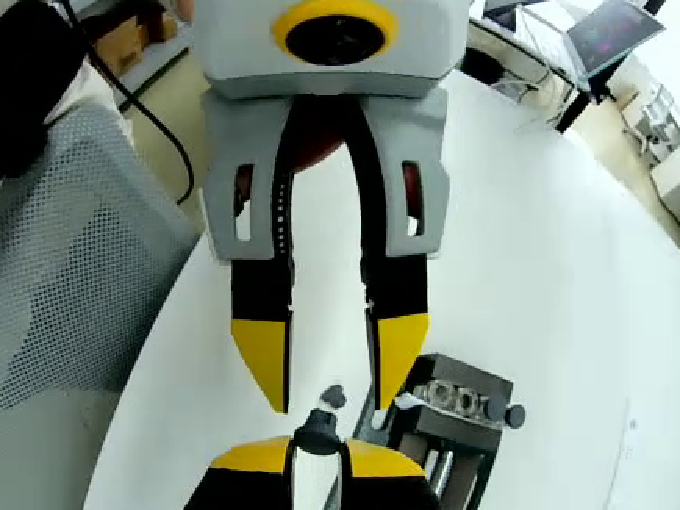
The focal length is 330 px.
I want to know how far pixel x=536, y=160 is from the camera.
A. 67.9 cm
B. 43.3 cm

B

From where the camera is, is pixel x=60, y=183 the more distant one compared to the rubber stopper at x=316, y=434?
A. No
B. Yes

B

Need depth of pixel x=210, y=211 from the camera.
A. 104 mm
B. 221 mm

A

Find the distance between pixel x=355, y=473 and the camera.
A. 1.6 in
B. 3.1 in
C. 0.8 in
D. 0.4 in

B

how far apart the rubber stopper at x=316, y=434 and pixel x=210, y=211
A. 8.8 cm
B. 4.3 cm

A

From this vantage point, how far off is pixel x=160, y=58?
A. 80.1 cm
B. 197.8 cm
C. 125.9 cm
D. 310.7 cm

C

